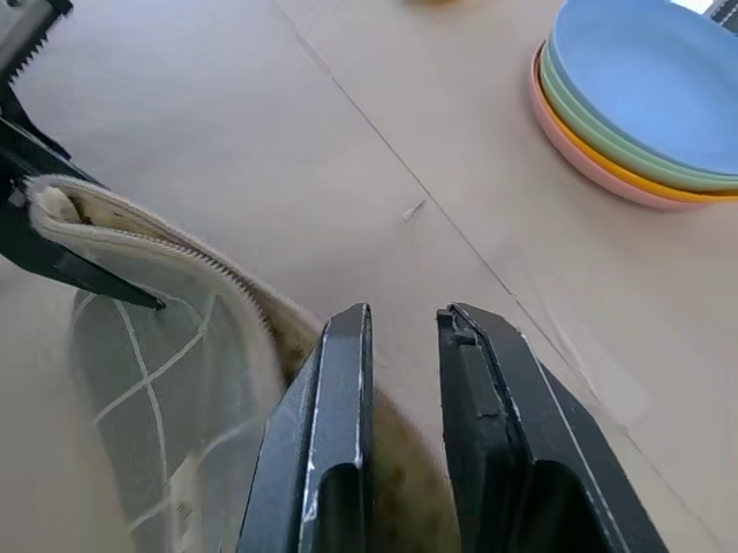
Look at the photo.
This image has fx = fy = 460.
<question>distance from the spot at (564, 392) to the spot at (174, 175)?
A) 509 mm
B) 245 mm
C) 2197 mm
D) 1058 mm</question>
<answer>B</answer>
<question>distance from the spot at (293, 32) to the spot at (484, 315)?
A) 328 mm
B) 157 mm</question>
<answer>A</answer>
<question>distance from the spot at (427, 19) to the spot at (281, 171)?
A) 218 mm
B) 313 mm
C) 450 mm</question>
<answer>A</answer>
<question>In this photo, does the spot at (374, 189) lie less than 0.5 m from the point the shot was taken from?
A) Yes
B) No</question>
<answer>A</answer>
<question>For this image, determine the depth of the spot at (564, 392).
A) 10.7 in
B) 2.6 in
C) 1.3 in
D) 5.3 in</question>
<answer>B</answer>
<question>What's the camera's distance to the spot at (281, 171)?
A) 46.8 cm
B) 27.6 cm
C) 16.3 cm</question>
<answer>B</answer>
